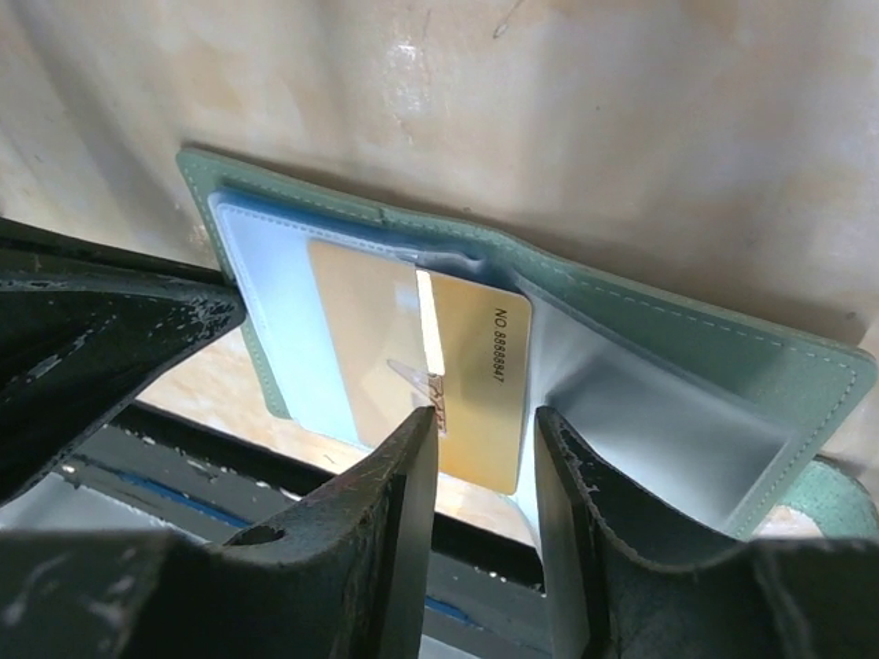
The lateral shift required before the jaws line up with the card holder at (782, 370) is 6.0 centimeters to the right.
